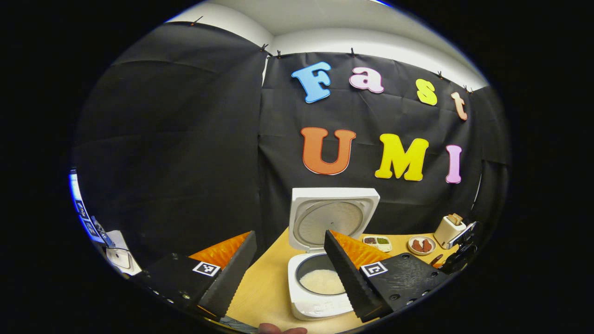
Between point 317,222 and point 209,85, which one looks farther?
point 209,85

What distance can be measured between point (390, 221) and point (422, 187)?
1.040 feet

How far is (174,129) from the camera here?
0.414 meters

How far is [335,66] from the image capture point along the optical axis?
0.709 meters

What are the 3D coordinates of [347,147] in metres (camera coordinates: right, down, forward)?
(0.286, -0.134, 0.788)

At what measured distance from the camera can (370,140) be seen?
74.3cm

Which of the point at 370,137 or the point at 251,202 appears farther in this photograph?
the point at 251,202

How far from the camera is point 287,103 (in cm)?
82.1

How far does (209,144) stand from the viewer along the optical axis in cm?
57.4

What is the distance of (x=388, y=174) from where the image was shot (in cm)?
72.5

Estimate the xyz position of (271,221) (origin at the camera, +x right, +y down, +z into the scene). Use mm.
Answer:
(-162, 401, 907)

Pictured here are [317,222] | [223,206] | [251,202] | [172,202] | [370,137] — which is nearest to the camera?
[317,222]

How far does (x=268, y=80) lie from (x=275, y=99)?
0.187 m

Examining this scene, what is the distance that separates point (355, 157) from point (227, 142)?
26.79 inches

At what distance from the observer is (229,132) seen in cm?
66.2

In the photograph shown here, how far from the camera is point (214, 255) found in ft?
0.275

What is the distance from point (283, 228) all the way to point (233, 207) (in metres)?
0.371

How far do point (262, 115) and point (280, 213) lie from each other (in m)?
0.703

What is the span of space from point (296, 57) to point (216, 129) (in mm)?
781

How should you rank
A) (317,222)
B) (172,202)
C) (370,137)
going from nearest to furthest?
1. (317,222)
2. (172,202)
3. (370,137)

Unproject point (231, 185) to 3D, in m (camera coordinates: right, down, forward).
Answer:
(-0.333, 0.102, 0.702)

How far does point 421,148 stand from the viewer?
0.639 m
